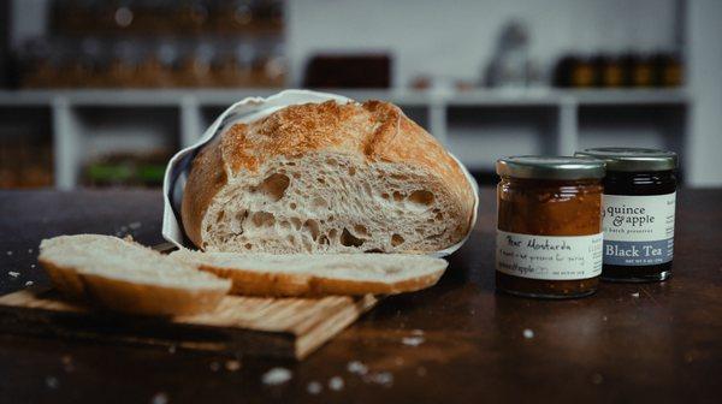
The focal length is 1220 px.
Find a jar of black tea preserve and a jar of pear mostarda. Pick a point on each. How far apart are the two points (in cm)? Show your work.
Jar of black tea preserve: at (638, 213), depth ≈ 74.4 cm
Jar of pear mostarda: at (549, 226), depth ≈ 70.4 cm
Gap in the image plane ≈ 6.1 cm
Depth gap = 74.4 − 70.4 = 4.0 cm
Distance = √(gap in the image plane² + depth gap²) = √(6.1² + 4.0²) = 7.3 cm
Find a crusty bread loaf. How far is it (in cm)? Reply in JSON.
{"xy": [326, 185], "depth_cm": 81.5}
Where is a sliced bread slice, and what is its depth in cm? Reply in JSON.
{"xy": [320, 272], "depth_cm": 68.7}
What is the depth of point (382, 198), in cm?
81.7
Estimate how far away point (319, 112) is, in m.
0.84
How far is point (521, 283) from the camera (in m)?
0.72
